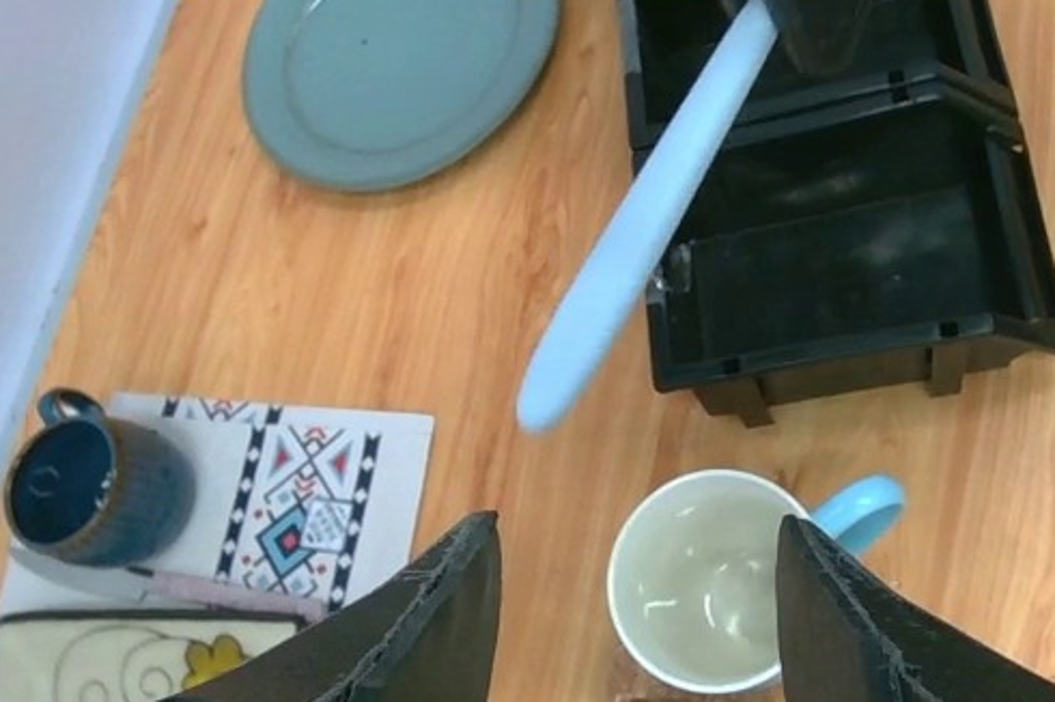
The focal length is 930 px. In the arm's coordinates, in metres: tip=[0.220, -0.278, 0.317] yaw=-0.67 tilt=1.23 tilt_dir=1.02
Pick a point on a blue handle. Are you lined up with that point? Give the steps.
Blue handle: pixel (860, 513)
Where the gripper would land, going straight down: (842, 668)
Error right in the picture ≈ 0.020 m
Error up in the picture ≈ 0.048 m
Picture right, in the arm's axes = (cos(yaw), sin(yaw)) = (cos(-0.67), sin(-0.67)) = (0.784, -0.621)
Picture up, in the arm's axes = (-sin(yaw), cos(yaw)) = (0.621, 0.784)
Move = error right * picture right + error up * picture up = 0.020 * (0.784, -0.621) + 0.048 * (0.621, 0.784) = (0.045, 0.025) m
Target = tip + move = (0.220, -0.278) + (0.045, 0.025) = (0.265, -0.253) m
Length of the move = sqrt(0.045^2 + 0.025^2) = 0.051 m
Lined up (within 0.02 m)? 0.051 >= 0.02, so no
